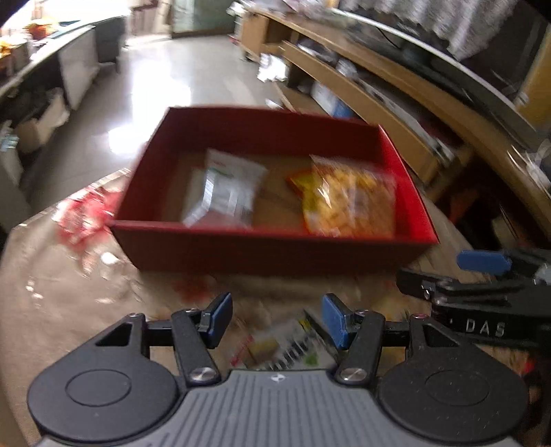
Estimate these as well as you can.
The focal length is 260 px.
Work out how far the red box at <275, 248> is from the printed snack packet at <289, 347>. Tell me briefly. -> About 78 millimeters apart.
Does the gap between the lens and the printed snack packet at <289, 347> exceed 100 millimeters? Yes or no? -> Yes.
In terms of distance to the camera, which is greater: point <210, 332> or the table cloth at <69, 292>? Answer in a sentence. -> The table cloth at <69, 292> is the farther one.
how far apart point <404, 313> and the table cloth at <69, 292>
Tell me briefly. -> Just about 336 millimeters.
